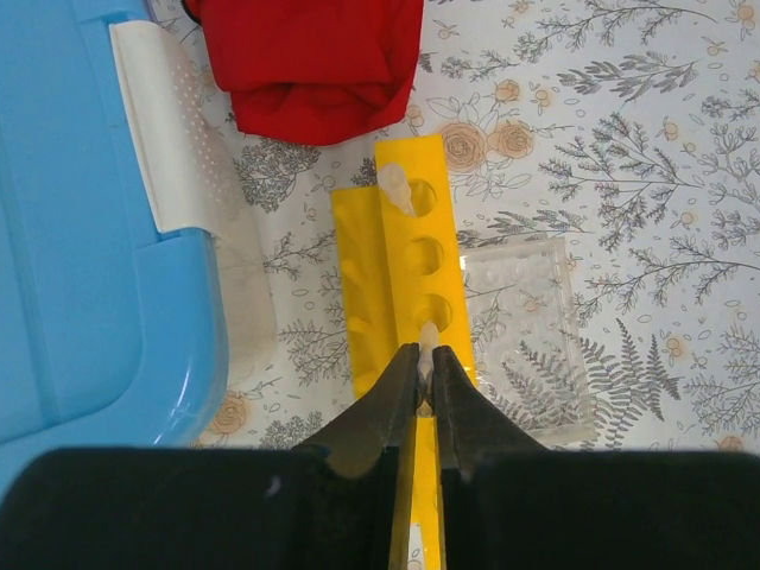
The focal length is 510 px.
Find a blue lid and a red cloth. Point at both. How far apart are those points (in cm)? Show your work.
Blue lid: at (77, 331), depth ≈ 17.5 cm
Red cloth: at (315, 58), depth ≈ 33.1 cm
Offset in the image plane ≈ 17.2 cm
Depth offset = 33.1 − 17.5 = 15.6 cm
Total distance = √(offset in the image plane² + depth offset²) = √(17.2² + 15.6²) = 23.2 cm
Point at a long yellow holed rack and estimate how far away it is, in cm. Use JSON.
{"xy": [399, 249], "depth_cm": 27.6}
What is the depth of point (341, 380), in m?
0.357
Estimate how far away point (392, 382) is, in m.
0.110
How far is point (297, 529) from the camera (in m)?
0.031
